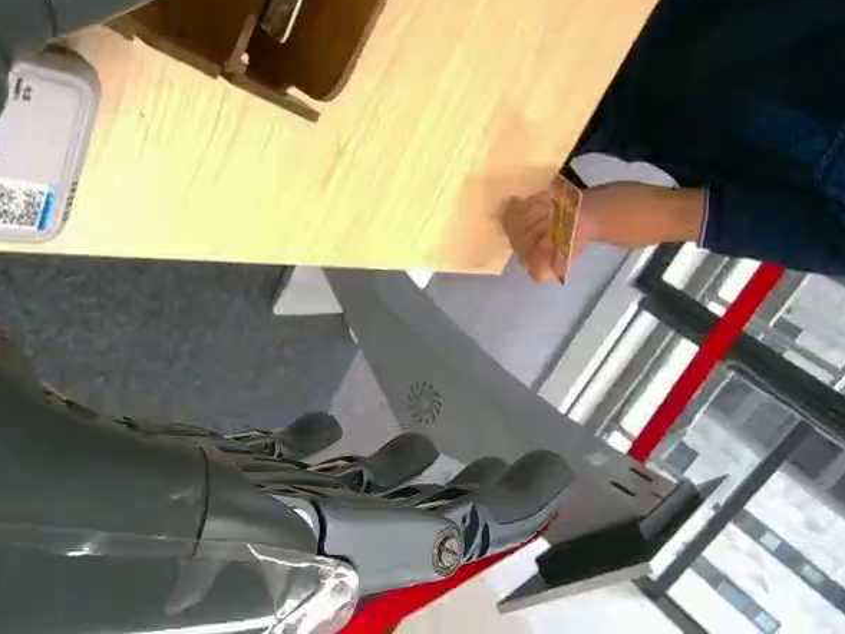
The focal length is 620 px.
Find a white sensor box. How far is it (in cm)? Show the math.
Position in the image: (29, 147)
Endpoints: (7, 242), (60, 52)
Size in the image = sqrt((60 - 7)^2 + (242 - 52)^2) = 197 px
Physical size: about 8.4 cm
Distance from the camera = focal length * physical size / size in the image = 620 * 8.4 / 197 = 26.4 cm
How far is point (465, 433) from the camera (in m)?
1.304
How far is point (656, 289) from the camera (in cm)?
354.9
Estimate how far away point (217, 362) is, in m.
1.628
